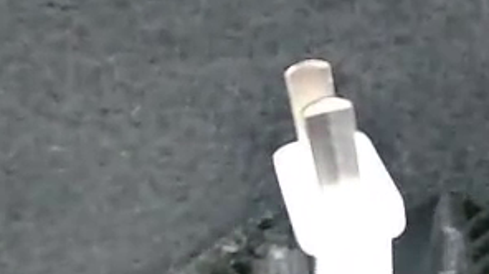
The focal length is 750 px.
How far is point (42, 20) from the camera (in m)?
0.100
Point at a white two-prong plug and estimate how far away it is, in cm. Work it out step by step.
Pixel: (332, 197)
Edges: (294, 236), (402, 199)
Span in pixels = √((402 − 294)² + (236 − 199)²) = 114 px
Real span ≈ 1.6 cm
Depth = focal length × real span ÷ span in pixels = 750 × 1.6 ÷ 114 = 10.5 cm
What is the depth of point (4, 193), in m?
0.110
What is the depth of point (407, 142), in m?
0.113
